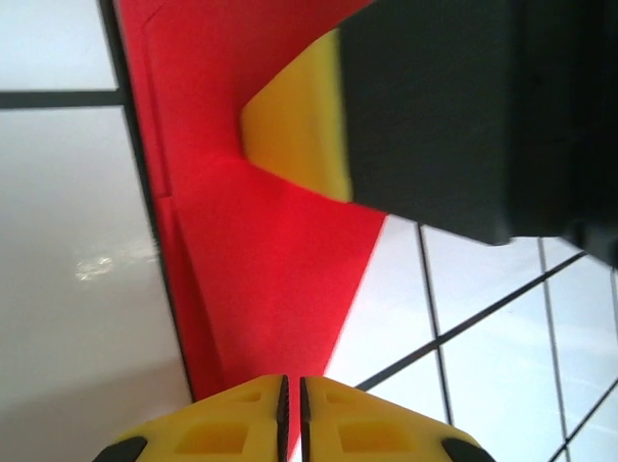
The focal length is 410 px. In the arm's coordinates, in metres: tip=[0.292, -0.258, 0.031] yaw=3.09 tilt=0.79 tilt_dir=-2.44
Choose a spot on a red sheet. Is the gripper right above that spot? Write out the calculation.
Red sheet: pixel (267, 257)
Where the gripper would land: (244, 372)
Error right in the picture ≈ 0.007 m
Error up in the picture ≈ 0.032 m
Picture right, in the arm's axes = (cos(yaw), sin(yaw)) = (cos(3.09), sin(3.09)) = (-0.999, 0.052)
Picture up, in the arm's axes = (-sin(yaw), cos(yaw)) = (-0.052, -0.999)
Move = error right × picture right + error up × picture up = 0.007 × (-0.999, 0.052) + 0.032 × (-0.052, -0.999) = (-0.009, -0.032) m
Goal = tip + move = (0.292, -0.258) + (-0.009, -0.032) = (0.283, -0.290) m
Length of the move = √((-0.009)² + (-0.032)²) = 0.033 m
Lined up (within 0.02 m)? 0.033 ≥ 0.02, so no
